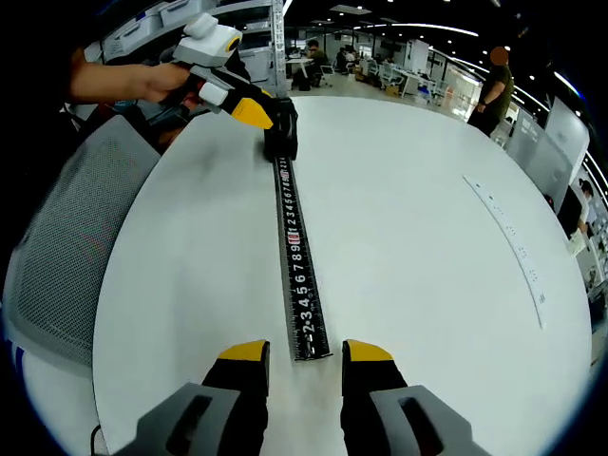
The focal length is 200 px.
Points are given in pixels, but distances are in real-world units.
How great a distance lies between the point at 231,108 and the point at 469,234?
32.4cm

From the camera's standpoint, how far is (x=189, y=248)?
0.599 ft

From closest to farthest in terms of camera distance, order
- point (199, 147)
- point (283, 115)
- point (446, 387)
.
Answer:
point (446, 387)
point (283, 115)
point (199, 147)

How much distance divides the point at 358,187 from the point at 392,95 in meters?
4.42

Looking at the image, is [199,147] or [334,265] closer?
[334,265]

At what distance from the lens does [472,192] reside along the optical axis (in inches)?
9.56

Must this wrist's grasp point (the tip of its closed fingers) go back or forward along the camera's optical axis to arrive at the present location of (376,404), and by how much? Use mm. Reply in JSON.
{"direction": "back", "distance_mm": 78}

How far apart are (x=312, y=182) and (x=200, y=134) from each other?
331 millimetres

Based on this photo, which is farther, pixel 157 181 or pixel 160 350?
pixel 157 181

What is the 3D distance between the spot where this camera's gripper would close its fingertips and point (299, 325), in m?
0.01

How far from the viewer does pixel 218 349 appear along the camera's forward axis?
0.13 m

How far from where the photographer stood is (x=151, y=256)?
0.580 feet

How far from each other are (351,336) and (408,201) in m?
0.17

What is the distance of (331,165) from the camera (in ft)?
0.84

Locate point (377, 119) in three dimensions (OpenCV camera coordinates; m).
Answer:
(0.165, -0.288, 0.385)

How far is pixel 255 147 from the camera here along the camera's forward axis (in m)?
0.30

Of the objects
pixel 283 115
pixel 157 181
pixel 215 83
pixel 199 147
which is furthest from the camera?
pixel 199 147

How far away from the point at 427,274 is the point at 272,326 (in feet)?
0.48

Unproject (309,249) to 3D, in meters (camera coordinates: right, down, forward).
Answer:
(0.002, 0.006, 0.175)

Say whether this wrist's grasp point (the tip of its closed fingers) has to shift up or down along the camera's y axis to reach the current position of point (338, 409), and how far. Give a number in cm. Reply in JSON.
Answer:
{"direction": "down", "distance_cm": 5.9}

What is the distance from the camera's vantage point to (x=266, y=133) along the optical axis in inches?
9.81

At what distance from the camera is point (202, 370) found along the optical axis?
0.388 ft

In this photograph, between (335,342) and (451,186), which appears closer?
(335,342)

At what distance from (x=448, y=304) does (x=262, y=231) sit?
195 mm

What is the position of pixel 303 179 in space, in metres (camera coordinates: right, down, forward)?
(-0.004, -0.078, 0.240)

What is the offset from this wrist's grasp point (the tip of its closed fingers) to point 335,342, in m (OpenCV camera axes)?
(0.018, 0.013, 0.011)

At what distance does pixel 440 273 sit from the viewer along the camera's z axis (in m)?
0.17
